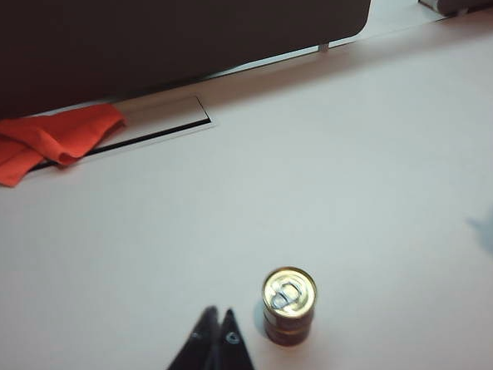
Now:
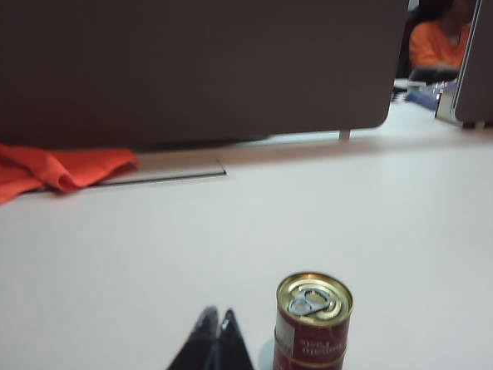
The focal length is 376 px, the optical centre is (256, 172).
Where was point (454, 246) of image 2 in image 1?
[412, 187]
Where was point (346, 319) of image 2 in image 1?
[312, 306]
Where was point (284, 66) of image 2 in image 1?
out of view
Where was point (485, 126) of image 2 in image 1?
[469, 12]
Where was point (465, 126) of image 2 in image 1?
[447, 15]
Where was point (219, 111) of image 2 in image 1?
[194, 49]
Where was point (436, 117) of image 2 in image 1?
[420, 3]
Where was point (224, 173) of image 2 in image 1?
[208, 120]
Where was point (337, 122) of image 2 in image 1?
[315, 40]
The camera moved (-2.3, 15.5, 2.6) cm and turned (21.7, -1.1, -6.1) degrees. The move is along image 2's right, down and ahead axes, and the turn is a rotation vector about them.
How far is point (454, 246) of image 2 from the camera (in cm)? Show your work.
Match in image 1: (412, 187)
Lens distortion: small
With the camera's turn undone = (412, 187) rotated by (-21.7, 1.1, 6.1) degrees = (426, 360)
Parallax in y = 360 - 246 = 114 px
Pixels from centre = 360 - 172 = 188 px
Depth = (focal length · move down - pixels from centre · move ahead) / parallax = (376 · 15.5 - 188 · 2.6) / 114 = (5828 - 488.8) / 114 = 5339.2 / 114 = 46.8 cm
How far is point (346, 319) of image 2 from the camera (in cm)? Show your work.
Match in image 1: (312, 306)
Lens distortion: small
With the camera's turn undone = (312, 306) rotated by (-21.7, 1.1, 6.1) degrees = (308, 511)
Parallax in y = 511 - 319 = 192 px
Pixels from centre = 511 - 172 = 339 px
Depth = (focal length · move down - pixels from centre · move ahead) / parallax = (376 · 15.5 - 339 · 2.6) / 192 = (5828 - 881.4) / 192 = 4946.6 / 192 = 25.8 cm
